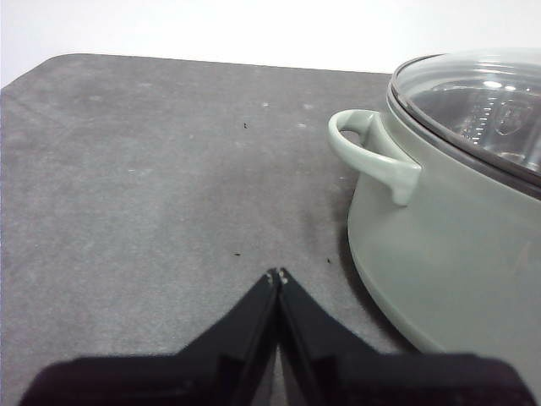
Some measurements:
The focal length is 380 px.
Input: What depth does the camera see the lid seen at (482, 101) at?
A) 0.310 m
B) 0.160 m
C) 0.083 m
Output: A
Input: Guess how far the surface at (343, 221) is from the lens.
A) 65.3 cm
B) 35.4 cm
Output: B
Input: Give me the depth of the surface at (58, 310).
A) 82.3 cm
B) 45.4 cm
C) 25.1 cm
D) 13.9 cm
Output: C
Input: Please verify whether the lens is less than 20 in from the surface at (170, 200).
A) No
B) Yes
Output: B
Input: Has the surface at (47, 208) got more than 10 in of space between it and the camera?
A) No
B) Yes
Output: B
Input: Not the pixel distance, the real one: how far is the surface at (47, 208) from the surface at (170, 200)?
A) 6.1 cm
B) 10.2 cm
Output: B
